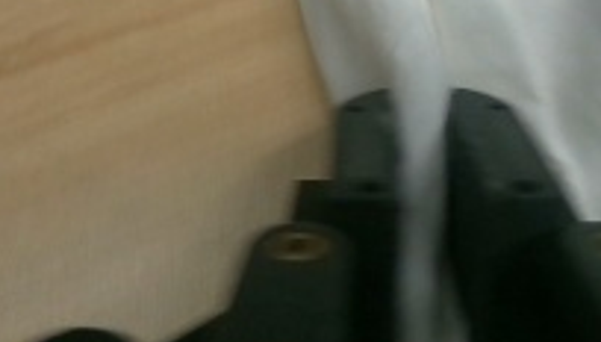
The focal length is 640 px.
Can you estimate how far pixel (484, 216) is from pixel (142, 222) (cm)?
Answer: 6.4
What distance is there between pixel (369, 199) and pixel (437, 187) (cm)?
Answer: 2.1
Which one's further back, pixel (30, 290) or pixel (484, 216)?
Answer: pixel (30, 290)
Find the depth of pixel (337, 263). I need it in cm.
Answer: 7.0
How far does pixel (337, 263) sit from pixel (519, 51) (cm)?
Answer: 6.7
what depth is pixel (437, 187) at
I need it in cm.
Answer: 9.5
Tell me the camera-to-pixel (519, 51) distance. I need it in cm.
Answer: 11.5
